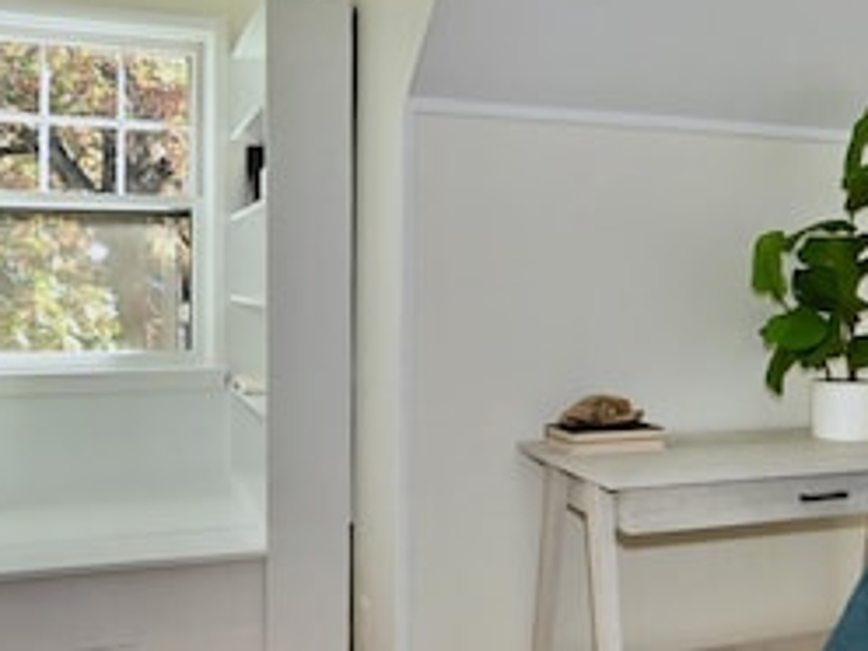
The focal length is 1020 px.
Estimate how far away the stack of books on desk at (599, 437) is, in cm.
258.4
